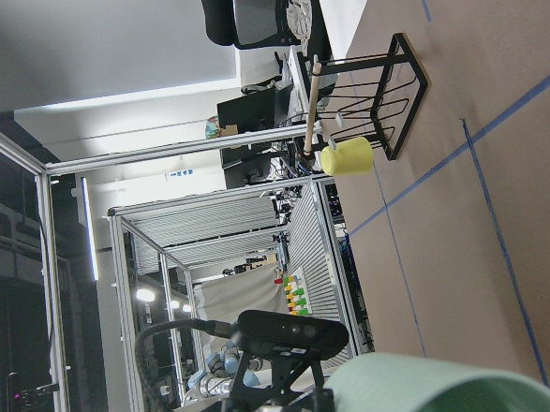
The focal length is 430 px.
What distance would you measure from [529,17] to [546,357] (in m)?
0.412

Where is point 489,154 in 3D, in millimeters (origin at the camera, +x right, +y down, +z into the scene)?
(292, -71, 582)

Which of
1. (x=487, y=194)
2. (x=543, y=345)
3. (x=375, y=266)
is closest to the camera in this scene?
(x=543, y=345)

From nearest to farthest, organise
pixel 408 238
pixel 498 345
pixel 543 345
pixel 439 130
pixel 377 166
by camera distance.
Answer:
pixel 543 345
pixel 498 345
pixel 439 130
pixel 408 238
pixel 377 166

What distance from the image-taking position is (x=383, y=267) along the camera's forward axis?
111.0cm

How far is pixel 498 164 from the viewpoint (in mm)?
566

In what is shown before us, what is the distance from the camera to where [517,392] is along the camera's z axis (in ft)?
0.549

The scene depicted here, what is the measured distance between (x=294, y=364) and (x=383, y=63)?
57.0 centimetres

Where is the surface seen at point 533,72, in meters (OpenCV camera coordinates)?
(0.287, -0.149, 0.473)

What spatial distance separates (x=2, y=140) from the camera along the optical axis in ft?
3.885

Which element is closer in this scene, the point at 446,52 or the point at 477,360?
the point at 446,52

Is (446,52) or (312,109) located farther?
(312,109)

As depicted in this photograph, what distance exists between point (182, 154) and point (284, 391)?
1179mm

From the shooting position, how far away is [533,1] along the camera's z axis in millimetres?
454

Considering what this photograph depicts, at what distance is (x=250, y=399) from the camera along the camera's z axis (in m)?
0.308

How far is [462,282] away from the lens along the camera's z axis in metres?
0.721

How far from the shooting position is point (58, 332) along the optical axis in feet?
4.169

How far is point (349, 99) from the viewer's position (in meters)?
1.127

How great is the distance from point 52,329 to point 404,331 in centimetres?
97.8

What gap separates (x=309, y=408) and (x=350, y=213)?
3.837 ft

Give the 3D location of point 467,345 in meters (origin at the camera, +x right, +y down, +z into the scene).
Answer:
(0.333, 0.241, 0.744)

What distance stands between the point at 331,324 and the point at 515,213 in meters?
0.343

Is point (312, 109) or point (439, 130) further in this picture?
point (312, 109)
